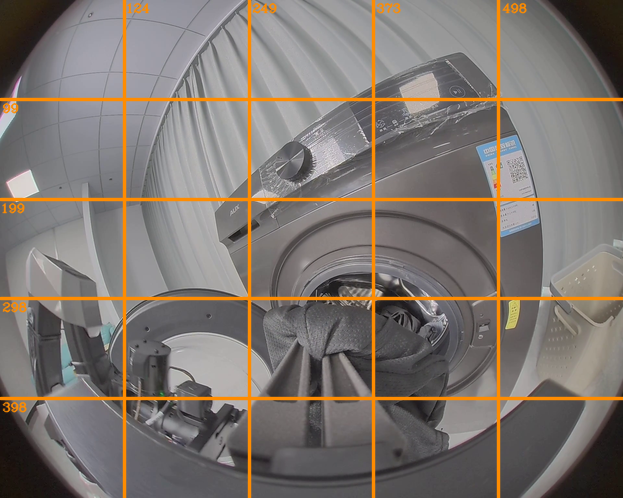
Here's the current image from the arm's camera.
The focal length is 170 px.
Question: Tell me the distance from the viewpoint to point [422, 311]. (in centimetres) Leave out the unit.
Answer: 48.8

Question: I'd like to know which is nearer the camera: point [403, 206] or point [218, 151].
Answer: point [403, 206]

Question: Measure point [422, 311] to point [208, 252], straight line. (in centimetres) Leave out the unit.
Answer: 166.1

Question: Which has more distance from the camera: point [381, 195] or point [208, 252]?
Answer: point [208, 252]

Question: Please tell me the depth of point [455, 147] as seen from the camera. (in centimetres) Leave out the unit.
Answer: 13.6

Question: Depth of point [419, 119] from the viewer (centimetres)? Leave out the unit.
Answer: 14.0

